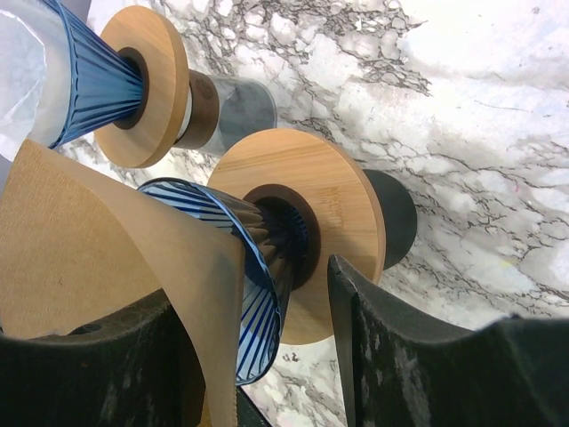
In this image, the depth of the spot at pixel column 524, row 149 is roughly 24.3 centimeters.
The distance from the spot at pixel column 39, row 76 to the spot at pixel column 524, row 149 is 30.6 centimeters.
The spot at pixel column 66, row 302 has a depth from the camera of 12.1 centimeters.
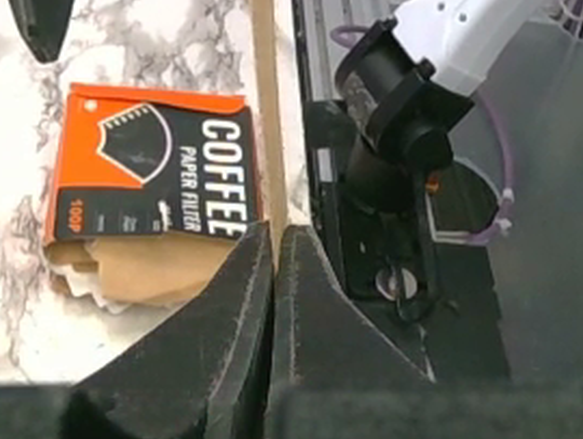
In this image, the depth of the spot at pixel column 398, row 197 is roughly 63.6 centimeters.
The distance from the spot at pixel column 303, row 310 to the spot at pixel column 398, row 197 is 54.0 centimeters.
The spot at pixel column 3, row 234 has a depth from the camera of 58.9 centimeters.
